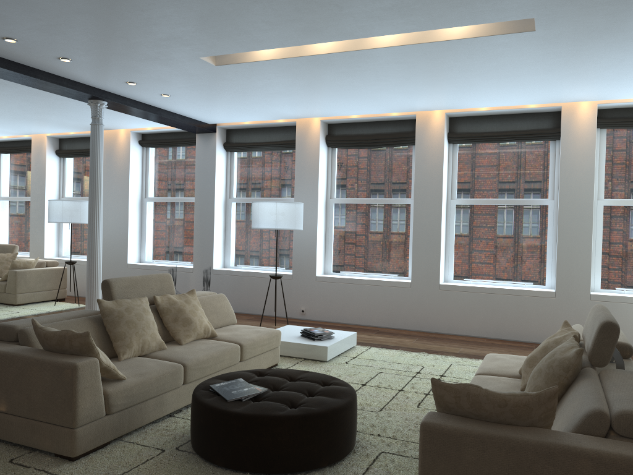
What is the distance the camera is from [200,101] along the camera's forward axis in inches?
282

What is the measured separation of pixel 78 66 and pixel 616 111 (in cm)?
634

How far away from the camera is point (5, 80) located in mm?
6318

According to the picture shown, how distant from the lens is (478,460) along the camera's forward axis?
7.27 ft

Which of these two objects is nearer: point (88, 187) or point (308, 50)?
point (308, 50)

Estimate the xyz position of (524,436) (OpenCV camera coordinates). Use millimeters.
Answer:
(827, 790, 2179)

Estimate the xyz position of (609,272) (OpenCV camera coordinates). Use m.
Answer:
(3.71, 0.44, 6.95)

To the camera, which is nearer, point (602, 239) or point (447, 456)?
point (447, 456)

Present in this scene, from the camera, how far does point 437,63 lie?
524 cm

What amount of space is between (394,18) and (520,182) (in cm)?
400

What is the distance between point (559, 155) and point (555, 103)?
27.4 inches

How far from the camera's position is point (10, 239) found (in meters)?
11.3

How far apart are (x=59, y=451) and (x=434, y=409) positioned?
2.61 metres

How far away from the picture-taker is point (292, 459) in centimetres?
302

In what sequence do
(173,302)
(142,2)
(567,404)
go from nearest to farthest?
(567,404)
(142,2)
(173,302)

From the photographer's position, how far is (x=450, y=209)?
7732 millimetres

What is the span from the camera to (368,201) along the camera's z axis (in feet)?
27.0

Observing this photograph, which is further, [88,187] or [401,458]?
[88,187]

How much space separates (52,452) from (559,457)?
2.71 m

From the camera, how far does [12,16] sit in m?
4.33

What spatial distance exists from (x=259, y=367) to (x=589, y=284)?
4280 mm

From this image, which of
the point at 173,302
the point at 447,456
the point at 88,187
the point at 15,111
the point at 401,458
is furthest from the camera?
the point at 88,187

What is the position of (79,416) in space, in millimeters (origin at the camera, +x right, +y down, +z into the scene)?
(-1354, 1022, 3132)
